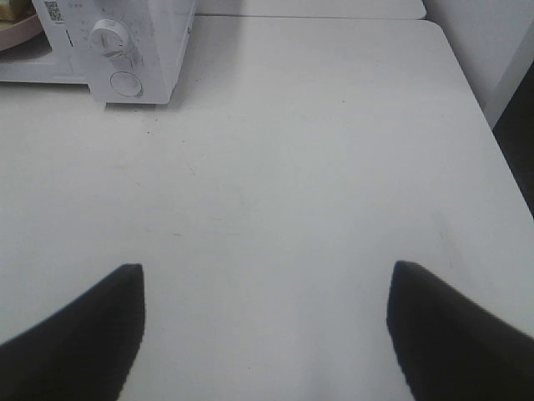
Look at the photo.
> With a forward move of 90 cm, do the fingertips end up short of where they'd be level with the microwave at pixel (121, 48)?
No.
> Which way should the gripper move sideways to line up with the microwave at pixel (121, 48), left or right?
left
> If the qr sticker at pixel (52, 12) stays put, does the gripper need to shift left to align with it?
Yes.
